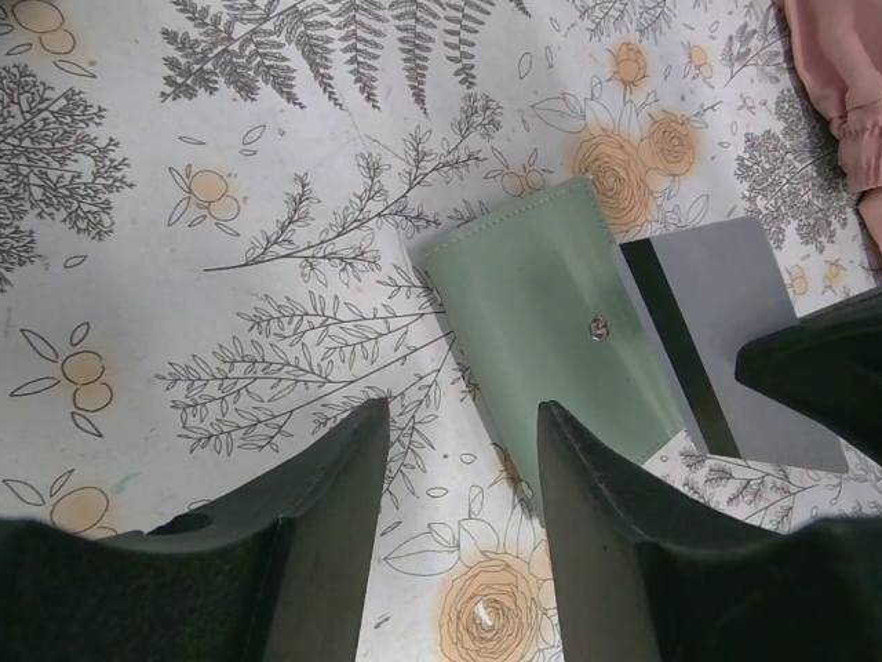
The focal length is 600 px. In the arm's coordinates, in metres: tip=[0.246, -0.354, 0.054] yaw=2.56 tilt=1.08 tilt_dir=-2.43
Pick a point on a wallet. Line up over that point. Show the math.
Wallet: at (540, 313)
Spot straight below the gripper: (397, 413)
Offset right in the image ≈ 0.044 m
Offset up in the image ≈ 0.034 m
Image right, in the arm's axes = (cos(yaw), sin(yaw)) = (cos(2.56), sin(2.56)) = (-0.836, 0.549)
Image up, in the arm's axes = (-sin(yaw), cos(yaw)) = (-0.549, -0.836)
Move = offset right × image right + offset up × image up = 0.044 × (-0.836, 0.549) + 0.034 × (-0.549, -0.836) = (-0.055, -0.004) m
Target = tip + move = (0.246, -0.354) + (-0.055, -0.004) = (0.191, -0.358) m
Length of the move = √((-0.055)² + (-0.004)²) = 0.055 m
Lined up before the move (within 0.02 m)? 0.055 ≥ 0.02, so no
